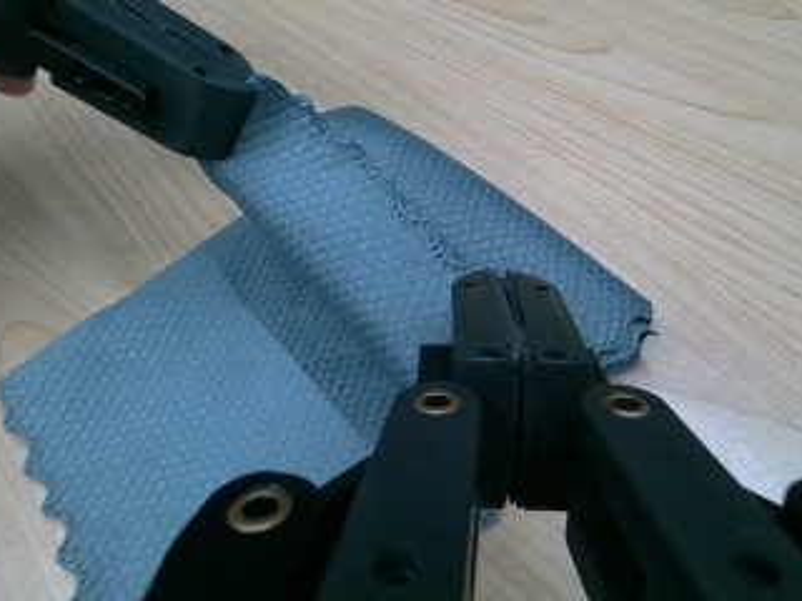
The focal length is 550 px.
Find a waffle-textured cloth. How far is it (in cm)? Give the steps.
Pixel: (231, 376)
Edge pixels: (9, 426), (500, 193)
Apparent span = sqrt((500 - 9)^2 + (426 - 193)^2) = 543 px
Physical span ≈ 15.0 cm
Distance = focal length * physical span / apparent span = 550 * 15.0 / 543 = 15.2 cm
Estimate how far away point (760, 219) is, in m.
0.167
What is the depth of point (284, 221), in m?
0.135
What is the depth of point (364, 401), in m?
0.125
